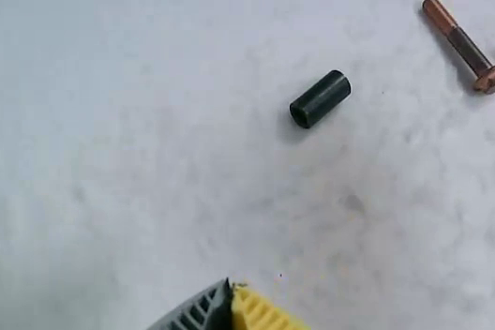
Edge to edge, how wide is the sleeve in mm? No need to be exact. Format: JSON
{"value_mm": 17}

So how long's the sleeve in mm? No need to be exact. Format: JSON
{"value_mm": 38}

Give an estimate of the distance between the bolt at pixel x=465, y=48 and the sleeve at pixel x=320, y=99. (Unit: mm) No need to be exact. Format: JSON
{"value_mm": 102}

